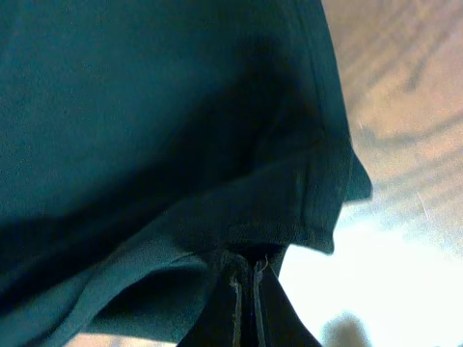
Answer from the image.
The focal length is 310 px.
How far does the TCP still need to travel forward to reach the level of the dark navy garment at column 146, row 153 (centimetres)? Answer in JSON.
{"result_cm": 18.5}
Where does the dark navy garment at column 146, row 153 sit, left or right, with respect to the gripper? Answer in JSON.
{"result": "left"}
